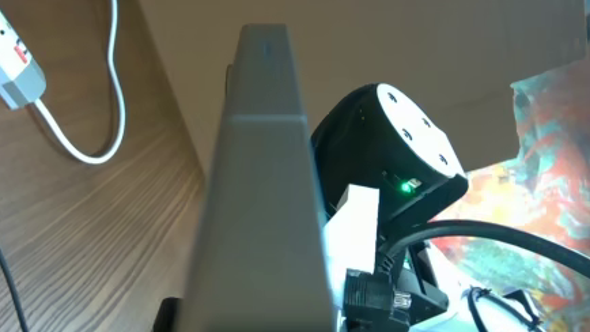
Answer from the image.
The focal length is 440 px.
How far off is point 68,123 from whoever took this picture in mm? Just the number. 538
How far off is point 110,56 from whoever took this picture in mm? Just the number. 681
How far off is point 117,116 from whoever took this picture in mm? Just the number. 662
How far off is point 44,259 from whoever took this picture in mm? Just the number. 439
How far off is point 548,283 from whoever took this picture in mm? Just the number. 2525
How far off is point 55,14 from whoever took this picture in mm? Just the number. 570
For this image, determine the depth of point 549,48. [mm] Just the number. 867
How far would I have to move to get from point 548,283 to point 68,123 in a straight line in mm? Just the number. 2712
